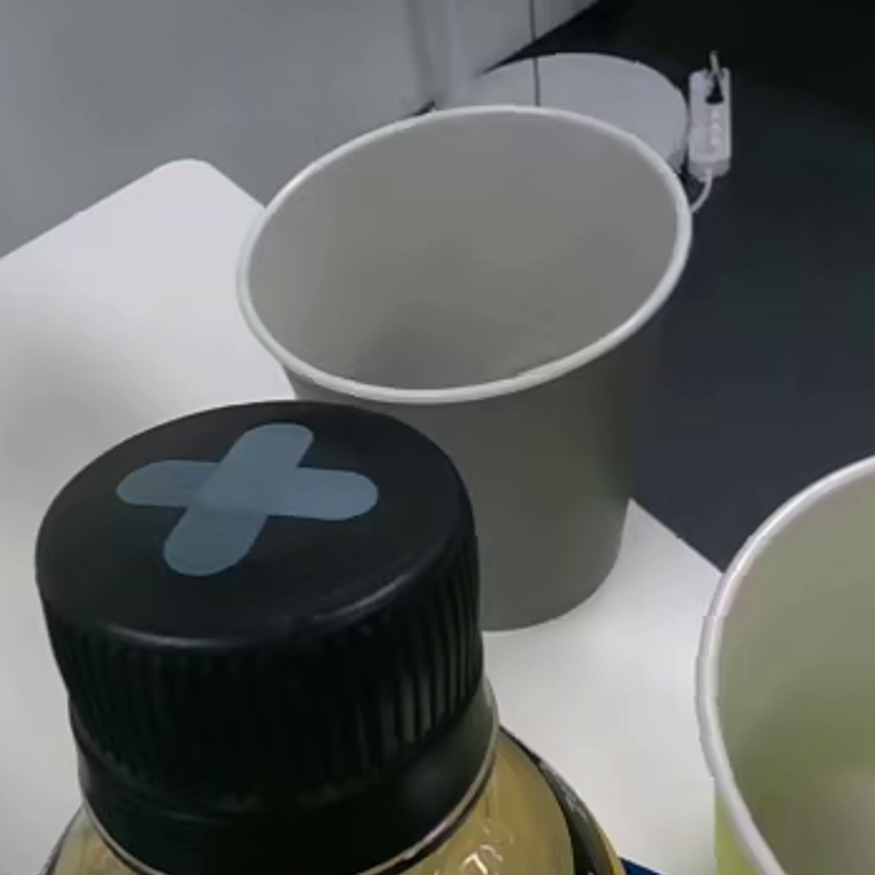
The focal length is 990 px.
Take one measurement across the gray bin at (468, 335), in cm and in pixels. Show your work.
True size ≈ 22.1 cm
Edge pixels: (367, 135), (632, 463)
Size in pixels = √((632 - 367)² + (463 - 135)²) = 422 px
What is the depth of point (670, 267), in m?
0.417
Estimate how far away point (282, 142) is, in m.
2.132
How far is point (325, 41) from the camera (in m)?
2.033
